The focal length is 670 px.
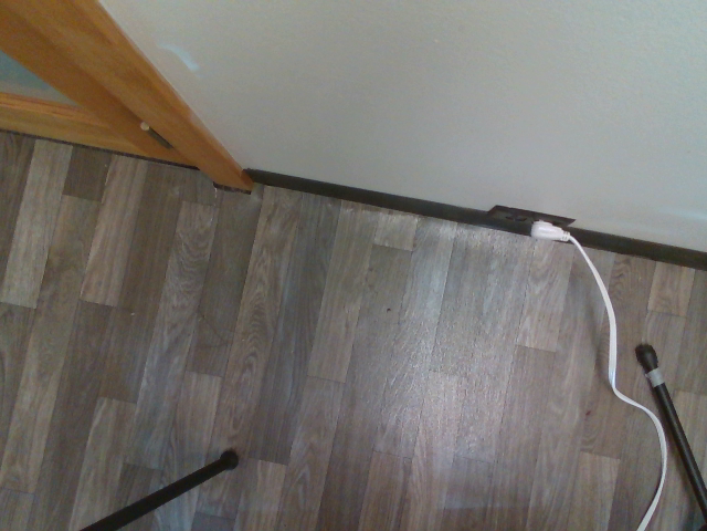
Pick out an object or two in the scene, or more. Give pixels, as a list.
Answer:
- black outlet plate [529, 219]

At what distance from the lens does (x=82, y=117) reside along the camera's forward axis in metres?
0.810
